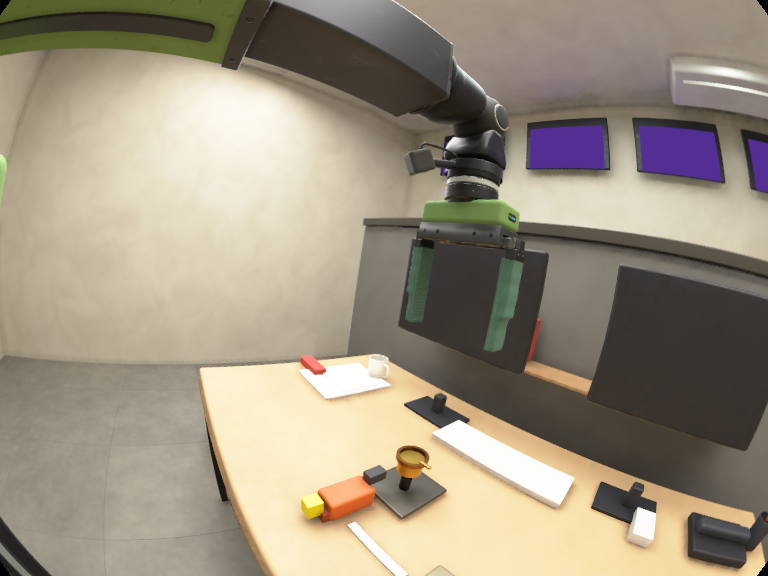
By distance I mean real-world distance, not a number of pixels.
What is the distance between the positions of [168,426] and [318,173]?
266.0 centimetres

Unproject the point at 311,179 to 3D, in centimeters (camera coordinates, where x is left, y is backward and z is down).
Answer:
(75.2, -273.6, -112.5)

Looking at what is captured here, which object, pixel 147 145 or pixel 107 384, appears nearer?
pixel 107 384

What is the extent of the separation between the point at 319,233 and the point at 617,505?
3.058m

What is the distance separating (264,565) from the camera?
0.308m

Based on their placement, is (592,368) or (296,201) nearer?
(592,368)

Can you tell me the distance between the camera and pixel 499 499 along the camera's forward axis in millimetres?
514

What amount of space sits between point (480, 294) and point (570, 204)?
194.3cm

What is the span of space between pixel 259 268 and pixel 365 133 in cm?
196.0

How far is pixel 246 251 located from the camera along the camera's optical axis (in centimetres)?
246.5

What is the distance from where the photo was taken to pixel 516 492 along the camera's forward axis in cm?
53.4

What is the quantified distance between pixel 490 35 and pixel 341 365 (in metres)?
2.350

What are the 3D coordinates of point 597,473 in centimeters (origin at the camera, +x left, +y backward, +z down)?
(-64.9, -55.8, 56.4)

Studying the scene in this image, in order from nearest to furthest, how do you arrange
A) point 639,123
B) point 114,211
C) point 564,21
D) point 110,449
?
point 110,449, point 564,21, point 639,123, point 114,211

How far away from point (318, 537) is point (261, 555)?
116 mm

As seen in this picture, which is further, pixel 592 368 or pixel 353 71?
pixel 592 368

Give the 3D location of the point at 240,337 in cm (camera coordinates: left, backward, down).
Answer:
(143.3, -256.1, 49.4)

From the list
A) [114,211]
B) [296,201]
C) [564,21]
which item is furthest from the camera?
[296,201]

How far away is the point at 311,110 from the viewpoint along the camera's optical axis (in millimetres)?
2540

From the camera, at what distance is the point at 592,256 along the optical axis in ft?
2.725

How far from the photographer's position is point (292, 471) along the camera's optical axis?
1.795 ft

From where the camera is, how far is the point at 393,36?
16.2cm

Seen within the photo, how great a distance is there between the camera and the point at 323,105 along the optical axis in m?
2.606
